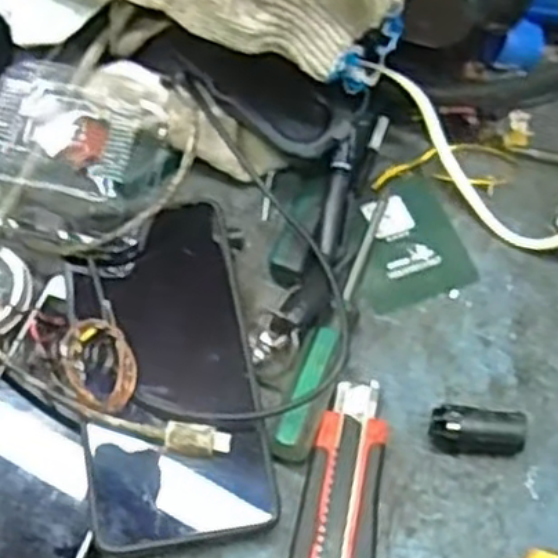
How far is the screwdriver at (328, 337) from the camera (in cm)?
42.6
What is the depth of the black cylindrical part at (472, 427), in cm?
40.4
